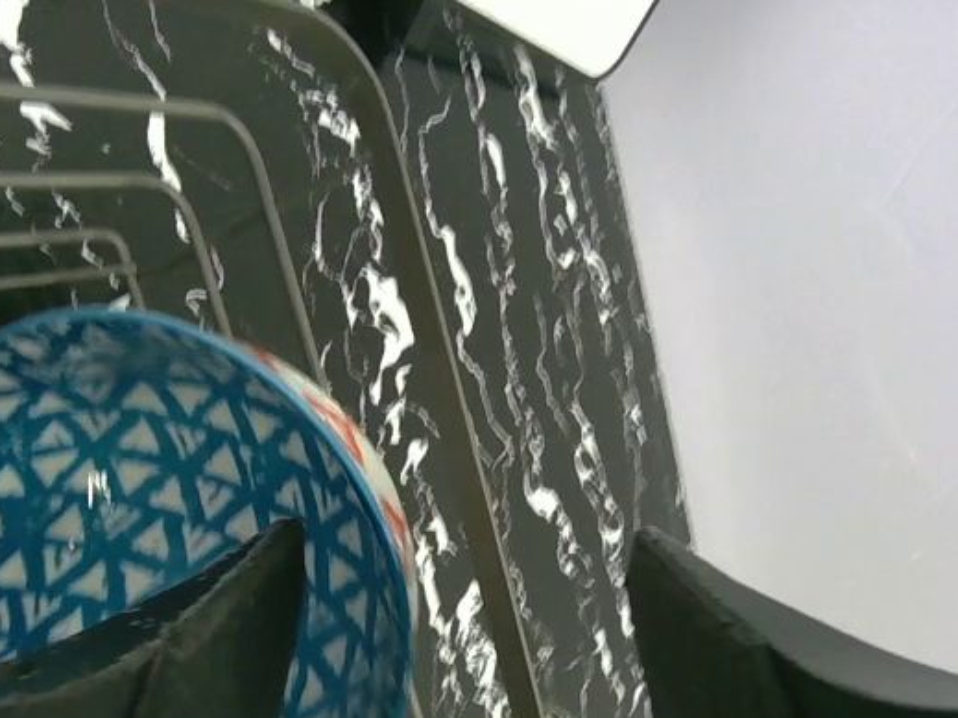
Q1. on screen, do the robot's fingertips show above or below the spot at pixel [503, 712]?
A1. above

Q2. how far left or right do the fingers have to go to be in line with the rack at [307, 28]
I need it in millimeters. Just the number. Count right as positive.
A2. -32

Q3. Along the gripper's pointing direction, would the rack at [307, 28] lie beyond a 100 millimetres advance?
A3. no

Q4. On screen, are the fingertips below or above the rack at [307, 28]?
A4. below

